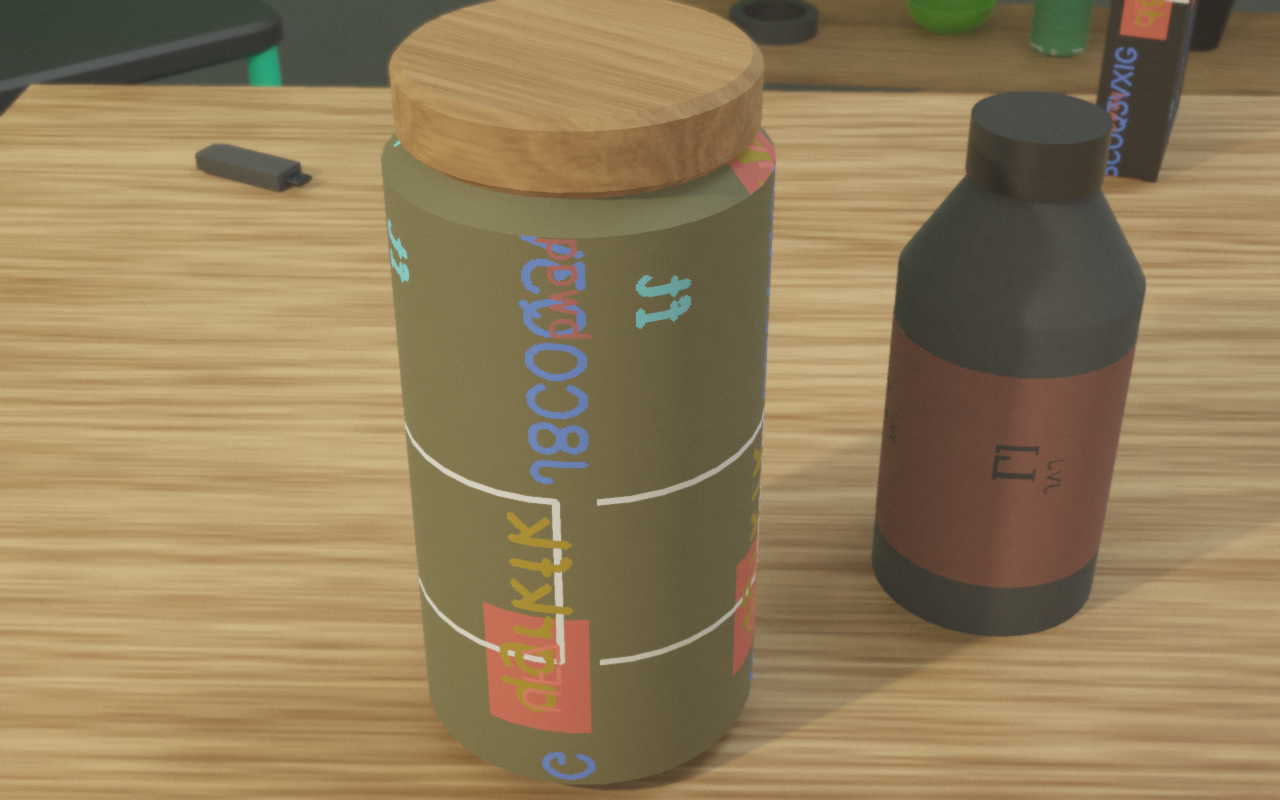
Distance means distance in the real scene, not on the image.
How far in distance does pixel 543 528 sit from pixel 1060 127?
140mm

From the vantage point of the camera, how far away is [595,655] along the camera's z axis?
12.91 inches

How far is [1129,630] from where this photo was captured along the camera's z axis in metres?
0.398

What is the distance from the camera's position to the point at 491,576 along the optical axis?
0.323 m

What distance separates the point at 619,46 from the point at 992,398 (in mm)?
120

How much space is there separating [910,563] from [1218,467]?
0.375ft

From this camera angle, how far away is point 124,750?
36.4cm

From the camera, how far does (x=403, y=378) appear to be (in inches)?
12.71

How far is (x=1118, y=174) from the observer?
62.1cm

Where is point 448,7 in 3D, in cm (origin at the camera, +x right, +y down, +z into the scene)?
(-33.9, -69.4, 292.3)

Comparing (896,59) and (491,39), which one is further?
(896,59)

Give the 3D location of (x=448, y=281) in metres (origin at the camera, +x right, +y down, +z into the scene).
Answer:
(-0.034, -0.021, 0.292)

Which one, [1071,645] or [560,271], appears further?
[1071,645]

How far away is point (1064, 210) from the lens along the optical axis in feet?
1.155

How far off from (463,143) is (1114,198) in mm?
387

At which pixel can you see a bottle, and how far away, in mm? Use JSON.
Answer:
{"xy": [1008, 377], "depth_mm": 359}

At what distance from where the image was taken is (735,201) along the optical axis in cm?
29.1

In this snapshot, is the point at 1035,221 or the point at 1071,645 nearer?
the point at 1035,221
